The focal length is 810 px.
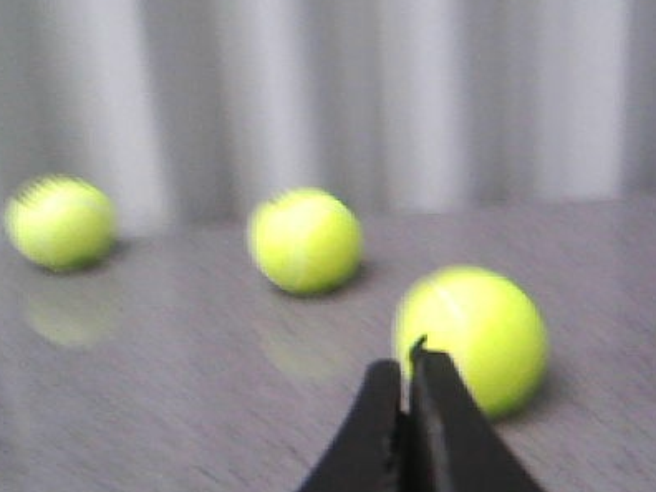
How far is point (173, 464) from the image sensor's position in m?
0.376

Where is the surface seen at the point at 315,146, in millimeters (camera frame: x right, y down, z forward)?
(-10, -83, 680)

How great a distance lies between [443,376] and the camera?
10.5cm

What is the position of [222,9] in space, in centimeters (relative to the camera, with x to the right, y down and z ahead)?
(-8.5, -19.3, 66.3)

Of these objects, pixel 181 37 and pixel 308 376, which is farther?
pixel 181 37

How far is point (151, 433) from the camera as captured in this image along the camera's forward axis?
402 millimetres

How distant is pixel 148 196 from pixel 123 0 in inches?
6.25

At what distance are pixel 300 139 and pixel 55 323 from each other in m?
0.243

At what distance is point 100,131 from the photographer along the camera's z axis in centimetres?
69.1

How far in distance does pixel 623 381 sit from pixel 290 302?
0.701ft

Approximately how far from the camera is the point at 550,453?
34.8 centimetres

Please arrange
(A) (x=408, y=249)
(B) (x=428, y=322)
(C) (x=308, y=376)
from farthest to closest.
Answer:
(A) (x=408, y=249)
(C) (x=308, y=376)
(B) (x=428, y=322)

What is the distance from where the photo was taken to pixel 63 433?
0.413m

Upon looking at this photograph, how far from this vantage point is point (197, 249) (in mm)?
631

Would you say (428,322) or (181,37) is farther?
(181,37)

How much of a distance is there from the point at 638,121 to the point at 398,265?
0.263 meters

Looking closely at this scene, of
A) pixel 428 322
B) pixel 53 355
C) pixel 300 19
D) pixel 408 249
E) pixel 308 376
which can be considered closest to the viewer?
pixel 428 322

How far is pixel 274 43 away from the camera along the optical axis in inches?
25.60

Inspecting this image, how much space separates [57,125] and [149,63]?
0.112 metres

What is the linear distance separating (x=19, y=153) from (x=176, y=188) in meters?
0.132

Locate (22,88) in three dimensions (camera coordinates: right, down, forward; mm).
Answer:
(-249, -130, 689)

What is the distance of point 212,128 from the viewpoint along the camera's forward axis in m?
0.704

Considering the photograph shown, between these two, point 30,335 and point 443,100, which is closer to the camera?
point 30,335
